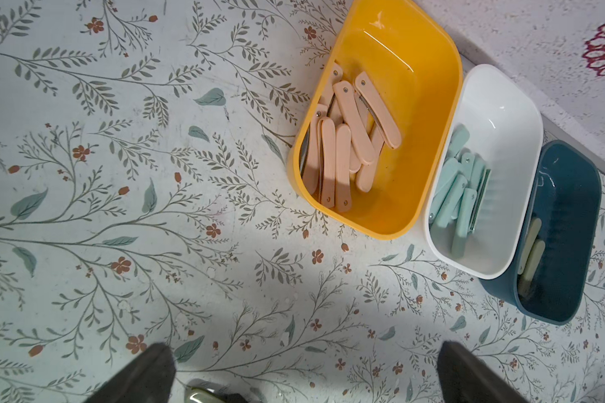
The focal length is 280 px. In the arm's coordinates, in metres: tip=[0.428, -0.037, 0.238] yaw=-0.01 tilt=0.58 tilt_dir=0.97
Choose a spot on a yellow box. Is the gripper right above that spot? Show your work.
Yellow box: pixel (409, 49)
Where the gripper would land: (240, 249)
Gap right in the picture ~ 0.211 m
Gap up in the picture ~ 0.234 m
Picture right, in the arm's axes = (cos(yaw), sin(yaw)) = (cos(-0.01), sin(-0.01)) = (1.000, -0.010)
Picture up, in the arm's axes = (-sin(yaw), cos(yaw)) = (0.010, 1.000)
Move = gap right * picture right + gap up * picture up = 0.211 * (1.000, -0.010) + 0.234 * (0.010, 1.000) = (0.213, 0.232) m
Target = tip + move = (0.428, -0.037) + (0.213, 0.232) = (0.641, 0.195) m
Distance to move = sqrt(0.213**2 + 0.232**2) = 0.315 m
Lined up (within 0.02 m)? 0.315 >= 0.02, so no
